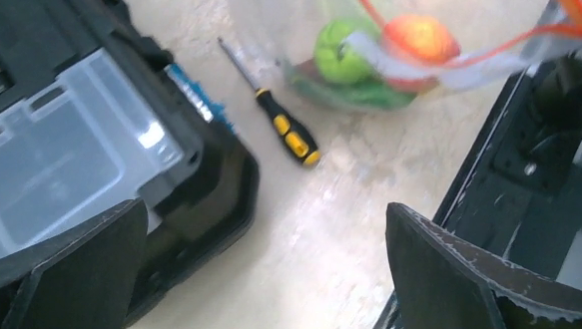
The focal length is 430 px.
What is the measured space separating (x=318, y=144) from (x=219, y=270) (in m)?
0.171

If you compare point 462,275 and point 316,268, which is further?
point 316,268

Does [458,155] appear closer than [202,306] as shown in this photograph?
No

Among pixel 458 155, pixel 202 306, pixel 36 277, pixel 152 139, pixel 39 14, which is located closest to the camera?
pixel 36 277

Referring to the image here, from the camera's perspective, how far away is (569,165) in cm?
45.3

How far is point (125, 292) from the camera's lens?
129 millimetres

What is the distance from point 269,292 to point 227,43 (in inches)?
11.64

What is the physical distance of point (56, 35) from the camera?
11.33 inches

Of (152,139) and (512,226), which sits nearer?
(152,139)

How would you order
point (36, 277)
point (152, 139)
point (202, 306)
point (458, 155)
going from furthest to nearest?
point (458, 155) → point (202, 306) → point (152, 139) → point (36, 277)

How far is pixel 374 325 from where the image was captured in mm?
422

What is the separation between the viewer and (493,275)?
3.31 inches

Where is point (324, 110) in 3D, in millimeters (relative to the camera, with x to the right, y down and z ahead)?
(39, -63, 493)

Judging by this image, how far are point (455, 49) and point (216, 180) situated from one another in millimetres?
226

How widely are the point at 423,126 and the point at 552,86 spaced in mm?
131

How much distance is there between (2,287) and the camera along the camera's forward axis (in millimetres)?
74

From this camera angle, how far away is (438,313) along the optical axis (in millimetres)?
98

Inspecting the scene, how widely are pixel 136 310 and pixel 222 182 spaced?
12.4 centimetres

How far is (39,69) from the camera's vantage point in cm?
28.2

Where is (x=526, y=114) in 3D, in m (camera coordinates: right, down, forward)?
(0.259, -0.056, 0.471)

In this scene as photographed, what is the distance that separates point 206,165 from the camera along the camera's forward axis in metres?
0.266

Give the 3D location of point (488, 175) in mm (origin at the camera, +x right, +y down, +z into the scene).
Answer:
(209, 12, 457)

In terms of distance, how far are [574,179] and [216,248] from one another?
37.5 cm
